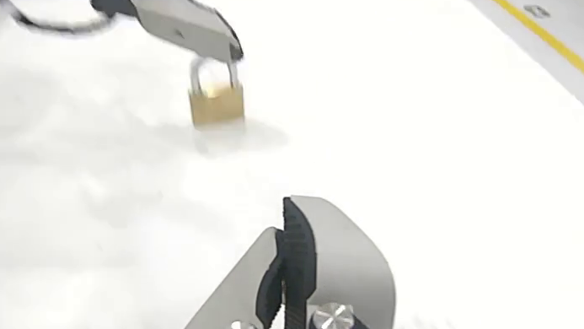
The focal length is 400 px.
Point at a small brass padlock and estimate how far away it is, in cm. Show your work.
Location: (215, 103)
Opposite edges: (188, 93), (242, 87)
Span in the image = sqrt((242 - 188)^2 + (93 - 87)^2) = 54 px
Physical span ≈ 4.4 cm
Distance from the camera = focal length * physical span / span in the image = 400 * 4.4 / 54 = 32.6 cm
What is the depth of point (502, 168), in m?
0.326
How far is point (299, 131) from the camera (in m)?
0.348
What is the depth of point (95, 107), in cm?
36.5
